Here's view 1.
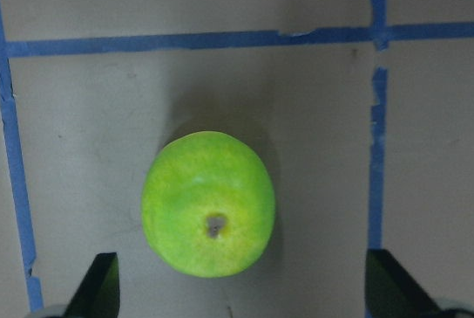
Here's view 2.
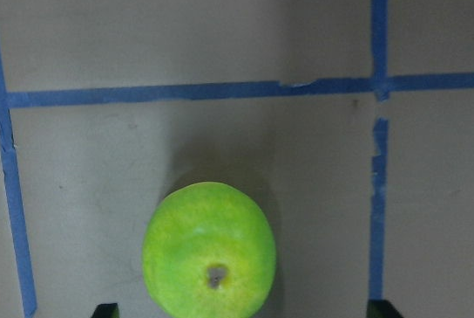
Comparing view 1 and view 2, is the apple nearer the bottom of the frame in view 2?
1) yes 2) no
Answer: 1)
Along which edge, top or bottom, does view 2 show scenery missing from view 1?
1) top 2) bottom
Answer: 1)
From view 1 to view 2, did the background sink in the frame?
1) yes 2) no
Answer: 1)
